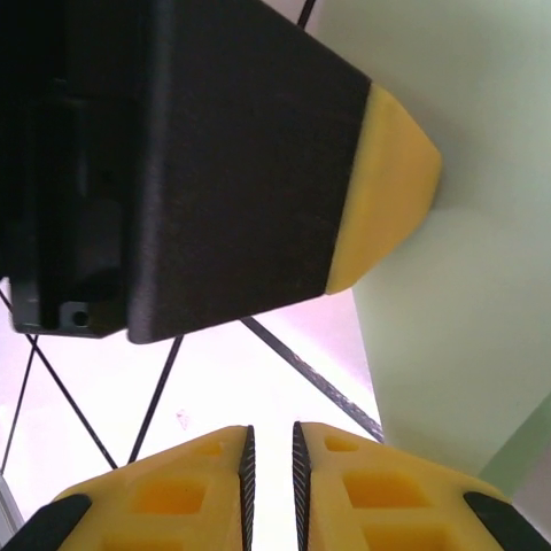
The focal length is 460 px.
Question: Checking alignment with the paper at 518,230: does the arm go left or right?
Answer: right

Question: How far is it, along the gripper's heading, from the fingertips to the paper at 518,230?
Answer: 2.3 cm

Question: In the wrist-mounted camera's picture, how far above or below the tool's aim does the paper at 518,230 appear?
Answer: up by 3.9 cm

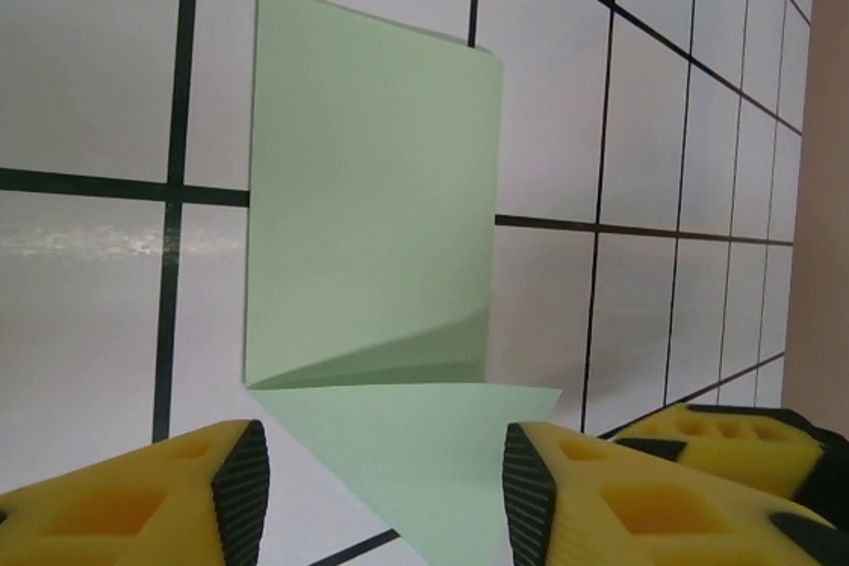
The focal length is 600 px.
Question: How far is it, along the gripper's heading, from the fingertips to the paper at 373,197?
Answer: 8.9 cm

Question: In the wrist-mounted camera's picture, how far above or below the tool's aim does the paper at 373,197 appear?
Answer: up by 0.5 cm

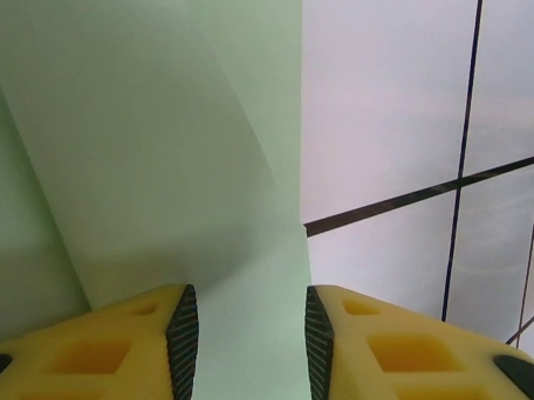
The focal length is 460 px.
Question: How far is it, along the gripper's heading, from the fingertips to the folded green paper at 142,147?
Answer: 1.1 cm

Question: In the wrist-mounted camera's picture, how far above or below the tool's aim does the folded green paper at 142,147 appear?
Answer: up by 3.0 cm

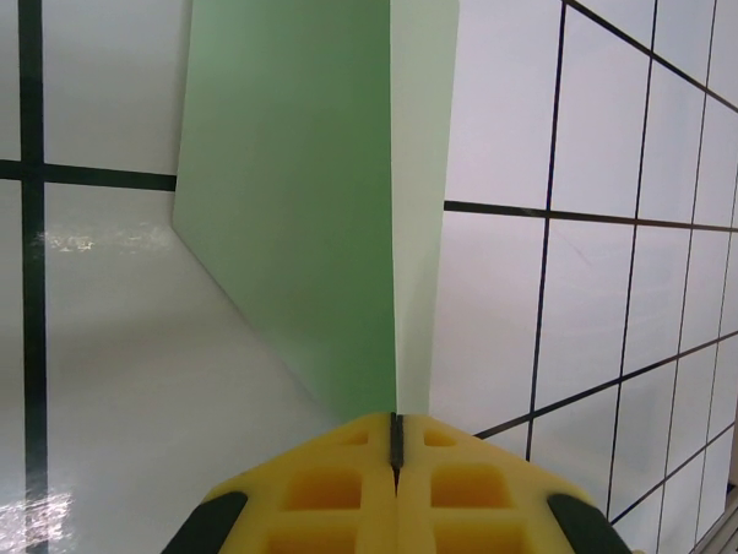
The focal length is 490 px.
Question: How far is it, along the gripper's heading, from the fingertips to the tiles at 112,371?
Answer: 2.3 cm

